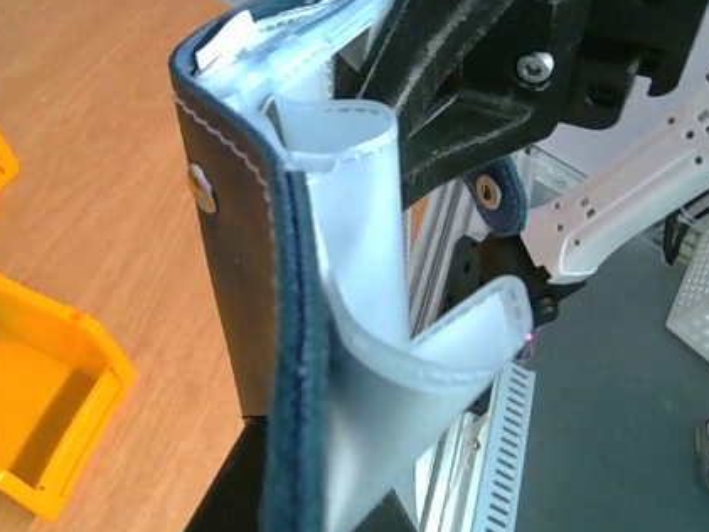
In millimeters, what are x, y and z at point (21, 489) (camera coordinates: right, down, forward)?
(-208, 139, 401)

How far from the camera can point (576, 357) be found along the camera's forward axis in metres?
0.740

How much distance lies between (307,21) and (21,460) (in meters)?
0.465

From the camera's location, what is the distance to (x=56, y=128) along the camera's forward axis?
603 mm

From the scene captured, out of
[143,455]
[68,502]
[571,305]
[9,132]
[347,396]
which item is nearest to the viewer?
[347,396]

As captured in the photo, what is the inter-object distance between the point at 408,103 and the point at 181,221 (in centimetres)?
53.5

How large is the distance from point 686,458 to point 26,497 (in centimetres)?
64.4

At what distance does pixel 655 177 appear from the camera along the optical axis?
49.1cm

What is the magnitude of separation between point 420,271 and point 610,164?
0.241 m

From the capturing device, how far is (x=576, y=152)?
2.931ft

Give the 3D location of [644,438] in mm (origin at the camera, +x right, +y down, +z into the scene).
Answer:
(299, 177, 722)

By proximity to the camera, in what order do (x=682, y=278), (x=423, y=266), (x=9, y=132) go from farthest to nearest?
(x=682, y=278)
(x=423, y=266)
(x=9, y=132)

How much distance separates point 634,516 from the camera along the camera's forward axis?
26.36 inches

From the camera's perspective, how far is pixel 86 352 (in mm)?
479

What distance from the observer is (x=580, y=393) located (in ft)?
2.354

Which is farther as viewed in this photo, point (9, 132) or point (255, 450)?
point (9, 132)

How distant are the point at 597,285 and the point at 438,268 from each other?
21.4 centimetres

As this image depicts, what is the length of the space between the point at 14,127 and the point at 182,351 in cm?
26.7

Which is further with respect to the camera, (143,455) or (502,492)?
(502,492)

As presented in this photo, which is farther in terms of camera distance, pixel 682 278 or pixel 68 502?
pixel 682 278

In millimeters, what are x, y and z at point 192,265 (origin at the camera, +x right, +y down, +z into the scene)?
(-149, -1, 598)

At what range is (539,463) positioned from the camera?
25.76 inches

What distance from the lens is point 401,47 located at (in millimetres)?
107
